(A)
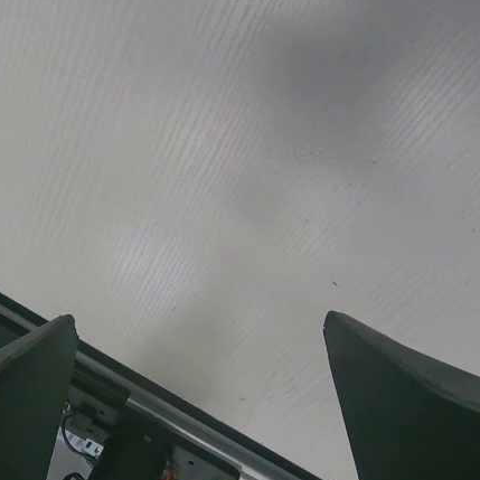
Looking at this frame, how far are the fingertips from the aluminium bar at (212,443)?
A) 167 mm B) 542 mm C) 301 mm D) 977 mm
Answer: C) 301 mm
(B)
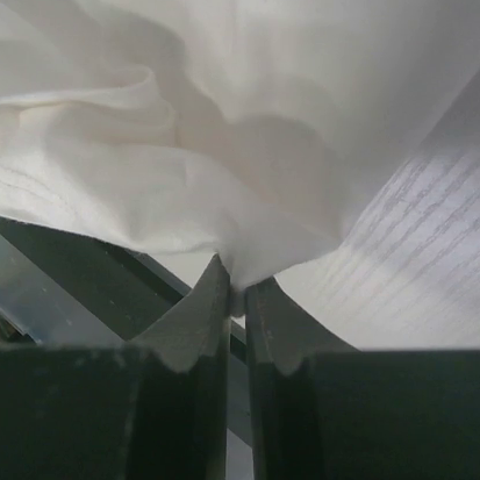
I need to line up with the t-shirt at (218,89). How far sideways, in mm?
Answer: Left by 7 mm.
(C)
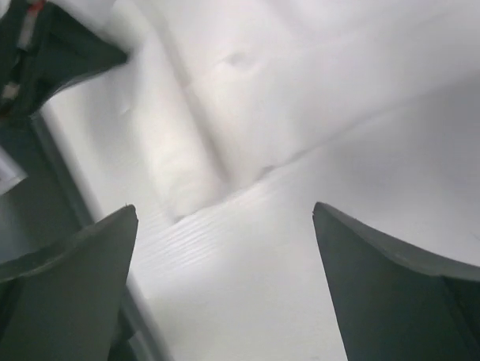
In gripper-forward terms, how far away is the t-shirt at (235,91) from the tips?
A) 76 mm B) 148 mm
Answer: B) 148 mm
